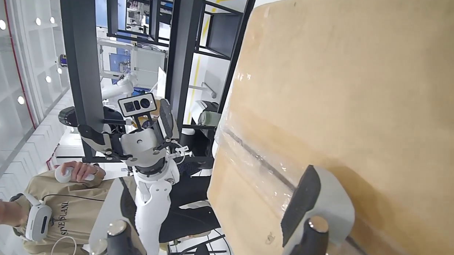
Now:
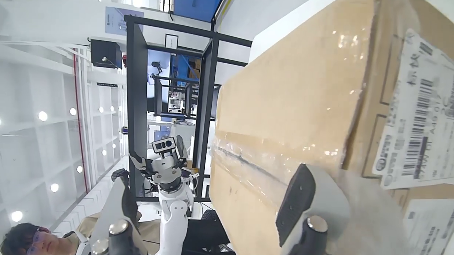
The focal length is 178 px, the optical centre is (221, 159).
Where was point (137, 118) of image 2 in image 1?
[81, 42]
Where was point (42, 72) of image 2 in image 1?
out of view
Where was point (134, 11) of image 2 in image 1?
out of view
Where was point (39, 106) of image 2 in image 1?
out of view
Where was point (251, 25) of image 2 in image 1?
out of view
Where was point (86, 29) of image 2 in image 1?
out of view
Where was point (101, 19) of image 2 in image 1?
out of view
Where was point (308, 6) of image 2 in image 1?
out of view
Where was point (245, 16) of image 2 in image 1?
out of view
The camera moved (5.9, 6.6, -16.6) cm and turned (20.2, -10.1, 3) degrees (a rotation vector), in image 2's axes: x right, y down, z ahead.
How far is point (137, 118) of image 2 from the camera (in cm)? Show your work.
Same point in image 1: (81, 42)
Lens distortion: too large to triangulate
Depth by eye ≈ 83.1 cm
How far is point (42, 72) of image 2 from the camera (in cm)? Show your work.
Same point in image 1: out of view, so can't triangulate
Depth by eye ≈ 343.2 cm
